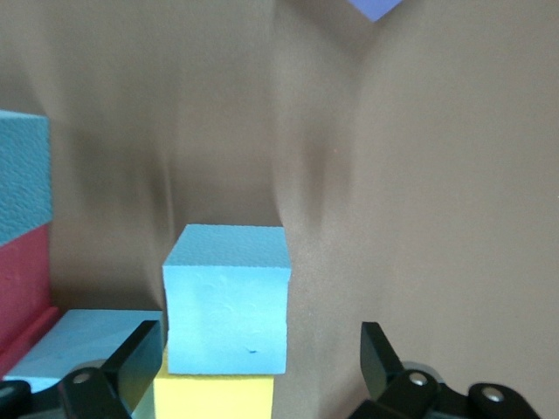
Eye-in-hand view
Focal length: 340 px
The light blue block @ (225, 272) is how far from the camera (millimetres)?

150mm

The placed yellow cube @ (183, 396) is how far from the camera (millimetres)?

158mm

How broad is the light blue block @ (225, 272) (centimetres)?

5.3cm

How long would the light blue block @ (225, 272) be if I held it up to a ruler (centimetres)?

7.9cm

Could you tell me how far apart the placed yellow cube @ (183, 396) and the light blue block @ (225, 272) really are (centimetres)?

6.4cm

